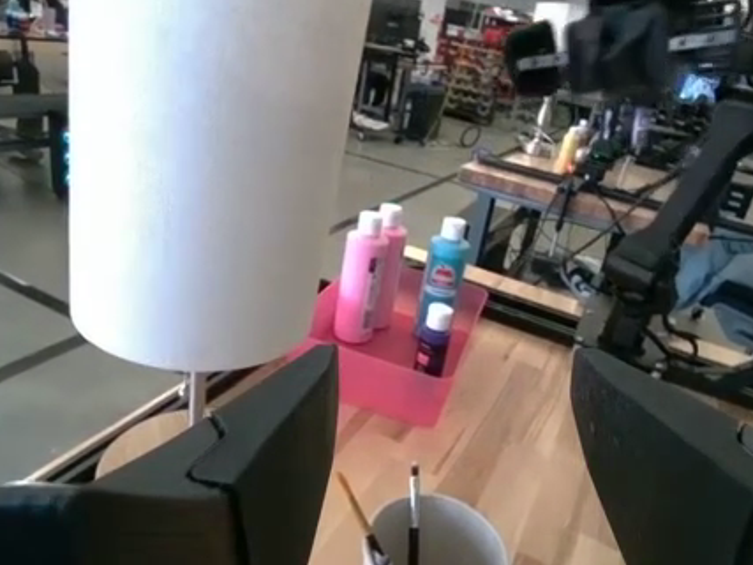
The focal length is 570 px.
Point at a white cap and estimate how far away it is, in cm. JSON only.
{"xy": [455, 225], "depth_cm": 70.1}
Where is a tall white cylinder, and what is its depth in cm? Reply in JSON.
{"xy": [216, 48], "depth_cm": 26.4}
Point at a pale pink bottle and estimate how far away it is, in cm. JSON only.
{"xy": [364, 253], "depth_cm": 66.5}
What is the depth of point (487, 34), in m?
5.019
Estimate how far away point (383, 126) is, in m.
5.285
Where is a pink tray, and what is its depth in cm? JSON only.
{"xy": [385, 387], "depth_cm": 58.1}
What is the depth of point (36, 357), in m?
1.995
